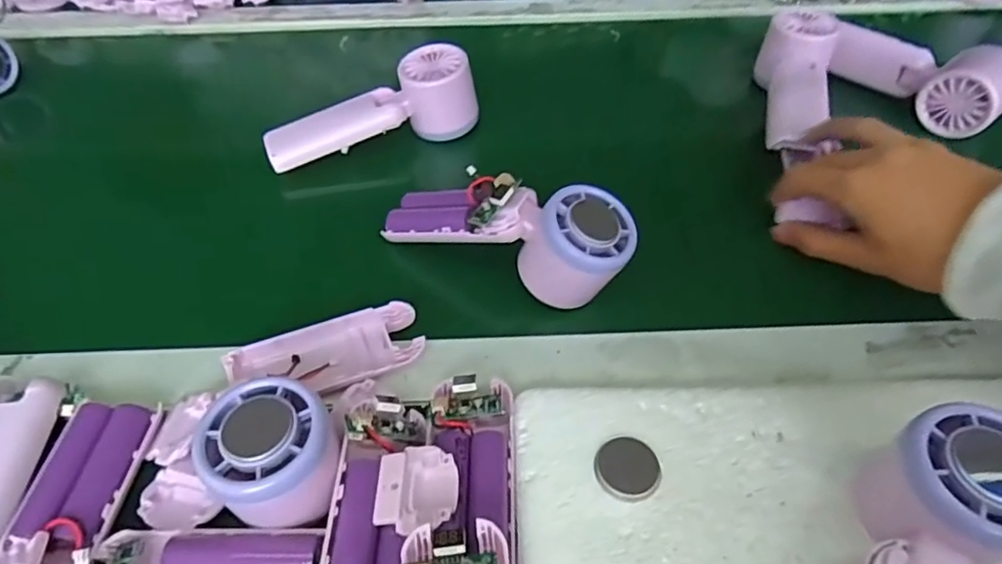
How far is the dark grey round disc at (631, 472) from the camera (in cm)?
28.4
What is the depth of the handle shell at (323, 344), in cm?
33.2
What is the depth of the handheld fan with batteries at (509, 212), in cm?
36.0
